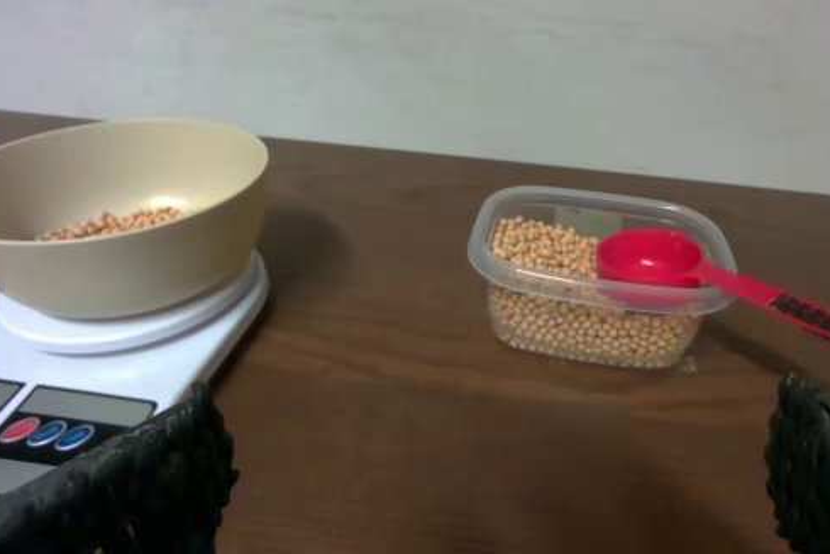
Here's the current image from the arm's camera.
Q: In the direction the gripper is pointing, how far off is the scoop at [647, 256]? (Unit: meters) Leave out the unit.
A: 0.250
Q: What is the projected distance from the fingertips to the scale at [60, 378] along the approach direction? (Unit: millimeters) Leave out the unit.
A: 160
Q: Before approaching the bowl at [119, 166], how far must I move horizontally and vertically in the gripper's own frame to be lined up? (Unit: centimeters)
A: left: 25.9, then down: 3.6
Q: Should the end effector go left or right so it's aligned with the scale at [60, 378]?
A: left
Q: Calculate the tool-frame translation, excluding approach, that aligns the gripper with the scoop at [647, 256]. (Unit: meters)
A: right: 0.101, then down: 0.083
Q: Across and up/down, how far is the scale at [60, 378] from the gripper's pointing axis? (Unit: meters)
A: left: 0.228, then down: 0.113
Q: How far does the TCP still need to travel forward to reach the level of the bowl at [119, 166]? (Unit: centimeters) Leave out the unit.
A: 29.4
